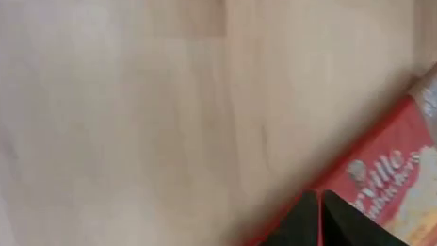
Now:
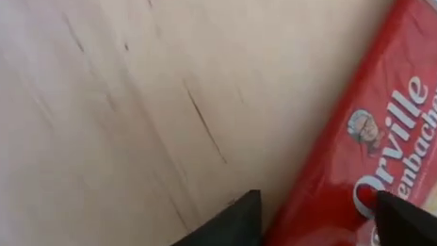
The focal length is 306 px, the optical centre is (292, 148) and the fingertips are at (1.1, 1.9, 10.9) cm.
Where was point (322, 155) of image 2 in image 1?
[326, 179]
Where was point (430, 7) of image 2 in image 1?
[420, 112]
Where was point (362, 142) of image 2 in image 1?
[352, 180]
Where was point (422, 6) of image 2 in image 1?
[414, 110]
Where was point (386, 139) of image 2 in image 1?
[368, 182]
